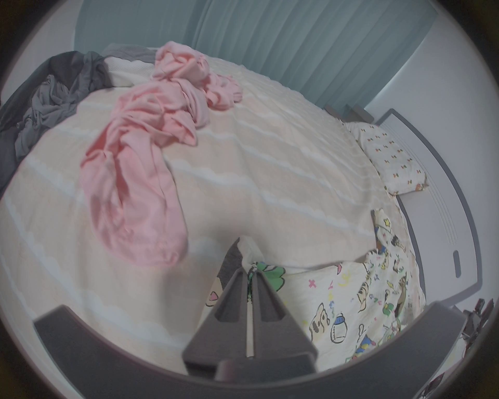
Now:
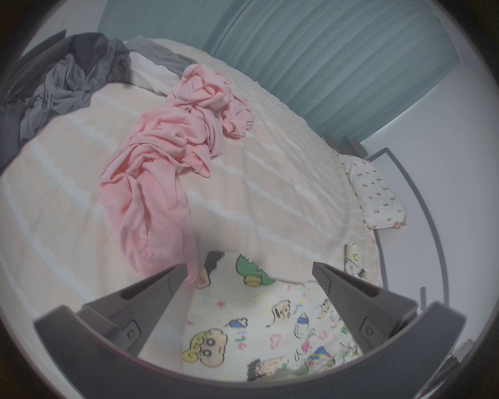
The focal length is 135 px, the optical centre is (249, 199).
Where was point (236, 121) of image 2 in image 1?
[221, 90]
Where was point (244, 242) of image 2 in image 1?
[246, 208]
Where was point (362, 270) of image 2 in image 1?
[395, 237]
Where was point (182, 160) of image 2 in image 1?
[161, 129]
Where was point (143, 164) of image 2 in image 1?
[120, 138]
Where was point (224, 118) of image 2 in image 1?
[206, 91]
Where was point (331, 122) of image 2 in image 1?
[329, 92]
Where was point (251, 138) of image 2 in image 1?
[242, 109]
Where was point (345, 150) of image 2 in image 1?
[350, 118]
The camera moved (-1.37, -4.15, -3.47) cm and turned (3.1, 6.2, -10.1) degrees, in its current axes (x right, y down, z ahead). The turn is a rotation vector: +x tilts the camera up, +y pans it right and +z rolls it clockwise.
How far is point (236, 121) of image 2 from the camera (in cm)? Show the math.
Same point in image 1: (221, 90)
Lens distortion: too large to triangulate
Depth ≈ 24.0 cm
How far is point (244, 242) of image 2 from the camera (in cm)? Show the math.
Same point in image 1: (246, 208)
Lens distortion: small
With the camera's turn undone = (246, 208) rotated by (-3.1, -6.2, 10.1) degrees = (229, 213)
Disparity in y = 213 − 242 = -29 px
Pixels from centre = 213 − 199 = 14 px
Depth = (focal length × move down − pixels from centre × move ahead) / disparity = (135 × (-4.15) − 14 × (-3.47)) / (-29) = (-560.25 − (-48.58)) / (-29) = -511.67 / (-29) = 17.6 cm
